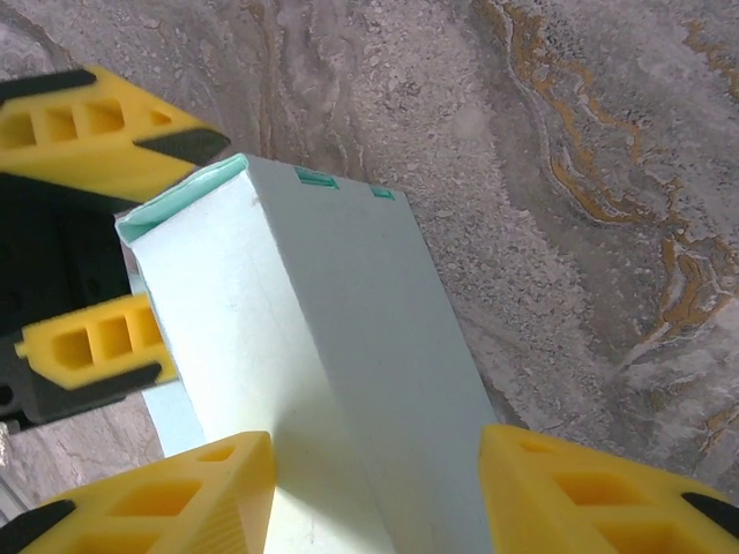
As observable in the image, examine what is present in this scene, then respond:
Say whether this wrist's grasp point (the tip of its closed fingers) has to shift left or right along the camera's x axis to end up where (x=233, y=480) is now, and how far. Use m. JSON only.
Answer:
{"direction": "left", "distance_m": 0.023}

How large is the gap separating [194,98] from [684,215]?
8.53 inches

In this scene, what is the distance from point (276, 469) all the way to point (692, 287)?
0.137 m

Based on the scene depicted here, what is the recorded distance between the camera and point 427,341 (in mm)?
137

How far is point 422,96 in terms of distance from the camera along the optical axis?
0.570 ft

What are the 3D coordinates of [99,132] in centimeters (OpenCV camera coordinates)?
(-7.9, -4.3, 13.1)

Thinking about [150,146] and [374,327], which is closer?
[374,327]

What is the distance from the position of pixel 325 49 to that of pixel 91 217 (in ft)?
0.383

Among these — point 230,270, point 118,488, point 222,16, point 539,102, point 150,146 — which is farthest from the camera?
point 222,16

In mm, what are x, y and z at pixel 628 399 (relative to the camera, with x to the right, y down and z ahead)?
(89, 42, 154)

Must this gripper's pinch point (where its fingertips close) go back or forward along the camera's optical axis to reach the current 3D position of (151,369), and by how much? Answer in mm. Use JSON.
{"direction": "forward", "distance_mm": 30}

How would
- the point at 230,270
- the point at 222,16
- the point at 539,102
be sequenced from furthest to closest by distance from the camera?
the point at 222,16
the point at 539,102
the point at 230,270

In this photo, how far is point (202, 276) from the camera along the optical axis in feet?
0.321

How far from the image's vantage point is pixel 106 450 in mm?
292

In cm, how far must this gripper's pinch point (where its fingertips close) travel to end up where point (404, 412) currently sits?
1.4

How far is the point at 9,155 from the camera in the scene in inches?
4.97

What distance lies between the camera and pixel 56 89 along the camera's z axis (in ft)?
0.424

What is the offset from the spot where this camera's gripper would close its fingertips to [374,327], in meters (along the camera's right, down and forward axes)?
(0.000, -0.023, 0.016)

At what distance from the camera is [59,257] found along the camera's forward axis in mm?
161

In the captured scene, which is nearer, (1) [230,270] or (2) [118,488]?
(2) [118,488]

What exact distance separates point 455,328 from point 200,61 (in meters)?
0.178

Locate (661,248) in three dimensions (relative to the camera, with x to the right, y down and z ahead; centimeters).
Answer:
(9.4, -0.9, 14.5)

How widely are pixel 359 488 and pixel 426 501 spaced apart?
0.021m

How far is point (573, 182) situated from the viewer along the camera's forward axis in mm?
154

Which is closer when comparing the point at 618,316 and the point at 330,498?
the point at 330,498

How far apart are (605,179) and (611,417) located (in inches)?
3.25

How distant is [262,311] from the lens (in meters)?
0.090
